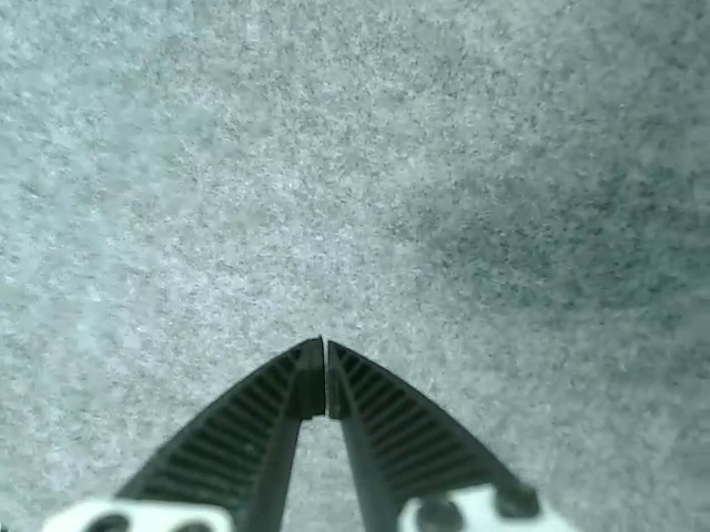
* **depth to the spot at x=323, y=109:** 7.2 inches.
* **distance from camera to the spot at x=600, y=103:** 6.5 inches.
* **the spot at x=362, y=233 to the spot at x=24, y=118 straight line:** 5.9 inches.
* **the spot at x=600, y=103–the spot at x=500, y=382 distance:** 4.0 inches.
* **the spot at x=28, y=157/the spot at x=554, y=174 farther from lens:** The spot at x=28, y=157.
